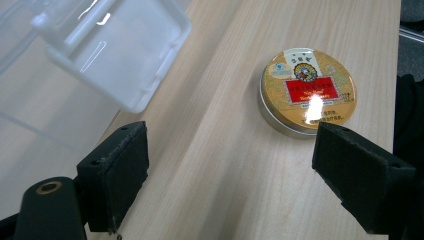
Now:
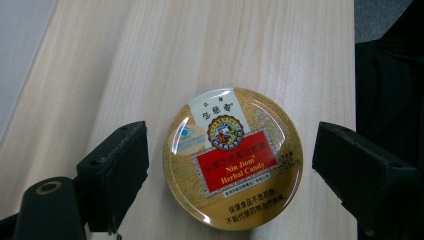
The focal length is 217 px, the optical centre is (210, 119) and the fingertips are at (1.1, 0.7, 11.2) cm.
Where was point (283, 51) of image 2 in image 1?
[343, 46]
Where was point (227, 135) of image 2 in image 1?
[306, 74]
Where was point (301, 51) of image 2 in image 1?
[356, 49]
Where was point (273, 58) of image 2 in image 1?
[335, 48]
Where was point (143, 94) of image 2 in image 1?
[244, 50]
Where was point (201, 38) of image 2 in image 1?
[286, 28]
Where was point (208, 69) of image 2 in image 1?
[289, 46]
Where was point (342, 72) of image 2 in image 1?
[387, 67]
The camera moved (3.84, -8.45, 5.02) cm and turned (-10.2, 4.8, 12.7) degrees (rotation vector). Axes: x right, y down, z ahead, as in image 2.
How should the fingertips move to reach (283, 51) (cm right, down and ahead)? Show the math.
Match in image 1: (343, 46)
Lens distortion: small
Without the rotation = (343, 46) rotated by (10.2, -4.8, -12.7) degrees = (306, -23)
Parallax in y = -23 − 51 = -74 px
Pixels from centre = -23 − 119 = -142 px
Depth = (focal length × move down − pixels from centre × move ahead) / parallax = (217 × (-8.45) − (-142) × 5.02) / (-74) = (-1833.65 − (-712.84)) / (-74) = -1120.81 / (-74) = 15.1 cm
Right of the camera = (x − centre x) × depth / focal length = (283 − 210) × 15.1 / 217 = 5.1 cm
Down from the camera = (y − centre y) × depth / focal length = (51 − 119) × 15.1 / 217 = -4.7 cm
From the fingertips = (right, down, depth) − fingertips = (5.1, -4.7, 15.1) − (1.1, 0.7, 11.2) = (4.0, -5.4, 3.9) cm
Between the fingers? no
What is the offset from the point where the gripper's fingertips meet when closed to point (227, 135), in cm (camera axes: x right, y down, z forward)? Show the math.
Match in image 1: (306, 74)
Lens distortion: small
Without the rotation = (306, 74) rotated by (10.2, -4.8, -12.7) degrees = (274, 15)
Parallax in y = 15 − 135 = -120 px
Pixels from centre = 15 − 119 = -104 px
Depth = (focal length × move down − pixels from centre × move ahead) / parallax = (217 × (-8.45) − (-104) × 5.02) / (-120) = (-1833.65 − (-522.08)) / (-120) = -1311.57 / (-120) = 10.9 cm
Right of the camera = (x − centre x) × depth / focal length = (227 − 210) × 10.9 / 217 = 0.9 cm
Down from the camera = (y − centre y) × depth / focal length = (135 − 119) × 10.9 / 217 = 0.8 cm
From the fingertips = (right, down, depth) − fingertips = (0.9, 0.8, 10.9) − (1.1, 0.7, 11.2) = (-0.2, 0.1, -0.3) cm
Between the fingers? yes
